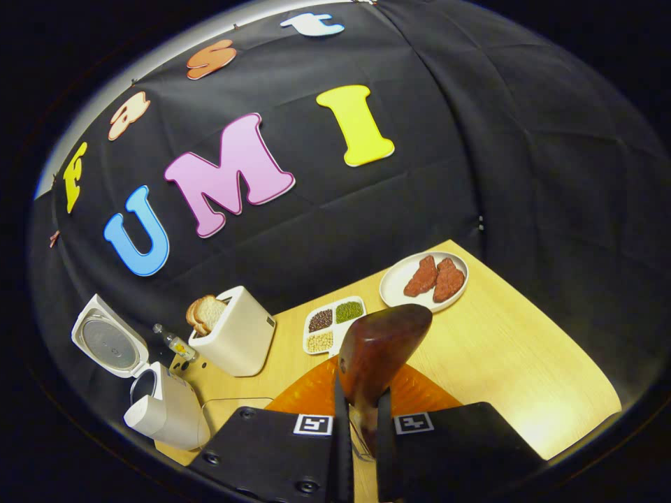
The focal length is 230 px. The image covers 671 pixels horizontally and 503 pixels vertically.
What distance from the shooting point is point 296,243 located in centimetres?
68.2

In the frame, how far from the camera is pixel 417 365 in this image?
0.309 meters

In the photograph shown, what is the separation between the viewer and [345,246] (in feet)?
2.341

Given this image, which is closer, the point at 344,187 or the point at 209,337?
the point at 209,337

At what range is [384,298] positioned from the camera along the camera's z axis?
473 millimetres

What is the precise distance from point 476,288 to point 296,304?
58.3 cm

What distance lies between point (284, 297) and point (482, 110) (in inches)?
39.13

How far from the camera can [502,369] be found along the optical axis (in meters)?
0.215

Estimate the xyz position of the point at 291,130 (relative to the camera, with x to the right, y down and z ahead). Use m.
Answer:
(-0.137, -0.394, 0.555)

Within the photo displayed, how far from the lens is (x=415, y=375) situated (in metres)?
0.097

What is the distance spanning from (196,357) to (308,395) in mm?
802

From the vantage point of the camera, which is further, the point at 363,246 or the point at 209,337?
the point at 363,246

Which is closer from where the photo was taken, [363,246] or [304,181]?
[304,181]

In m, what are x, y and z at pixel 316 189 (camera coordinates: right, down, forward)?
(-0.057, -0.204, 0.632)

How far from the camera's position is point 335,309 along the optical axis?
0.538m

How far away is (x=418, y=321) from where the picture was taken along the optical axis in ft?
0.240

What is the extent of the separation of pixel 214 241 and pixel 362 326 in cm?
68.8

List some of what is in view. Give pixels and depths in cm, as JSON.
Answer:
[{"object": "wooden spoon", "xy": [378, 346], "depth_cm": 6.8}]
